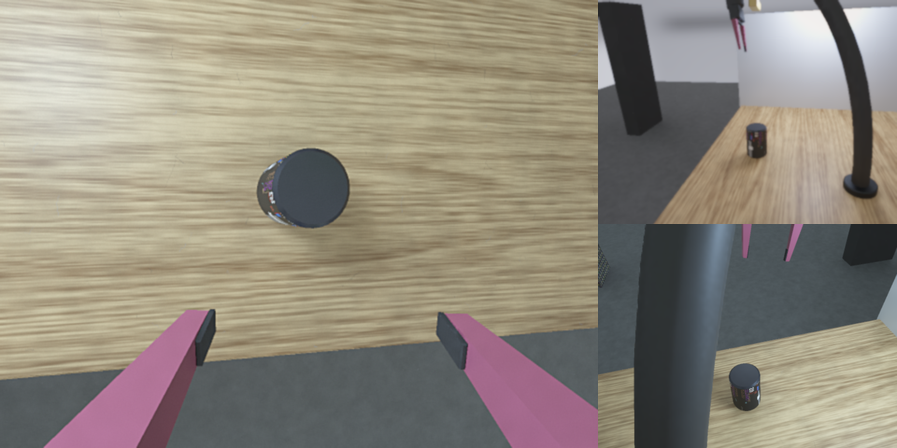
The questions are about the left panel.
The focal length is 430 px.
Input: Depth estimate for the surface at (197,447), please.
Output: 134.5 centimetres
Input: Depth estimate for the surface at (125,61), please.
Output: 45.4 centimetres
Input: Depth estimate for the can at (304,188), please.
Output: 39.1 centimetres
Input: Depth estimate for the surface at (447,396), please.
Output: 154.6 centimetres
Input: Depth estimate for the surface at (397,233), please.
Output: 53.4 centimetres
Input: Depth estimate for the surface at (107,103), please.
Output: 45.2 centimetres
